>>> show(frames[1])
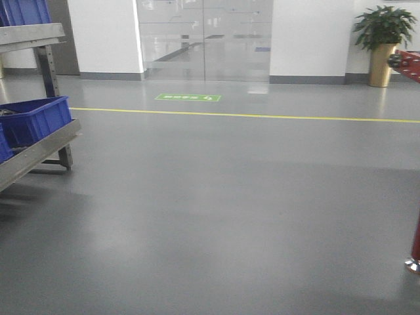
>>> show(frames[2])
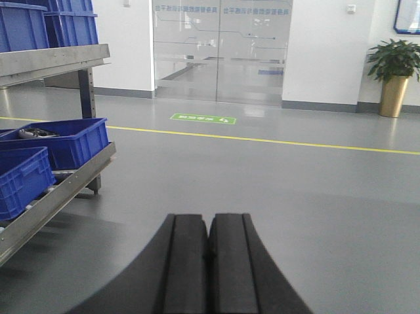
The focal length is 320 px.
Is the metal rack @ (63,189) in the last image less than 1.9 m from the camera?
Yep
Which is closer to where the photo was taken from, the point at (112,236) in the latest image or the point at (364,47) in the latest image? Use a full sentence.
Weighing the point at (112,236) in the latest image against the point at (364,47) in the latest image for camera distance, the nearer is the point at (112,236) in the latest image.
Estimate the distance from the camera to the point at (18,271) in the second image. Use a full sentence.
The point at (18,271) in the second image is at a depth of 1.40 m.
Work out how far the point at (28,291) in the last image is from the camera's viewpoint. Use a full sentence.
Seen from the camera, the point at (28,291) in the last image lies at a depth of 1.29 m.
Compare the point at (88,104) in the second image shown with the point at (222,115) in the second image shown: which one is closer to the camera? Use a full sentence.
Between the point at (88,104) in the second image shown and the point at (222,115) in the second image shown, the lens is nearest to the point at (88,104) in the second image shown.
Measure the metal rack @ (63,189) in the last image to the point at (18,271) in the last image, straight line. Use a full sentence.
The actual distance between the metal rack @ (63,189) in the last image and the point at (18,271) in the last image is close to 0.40 m.
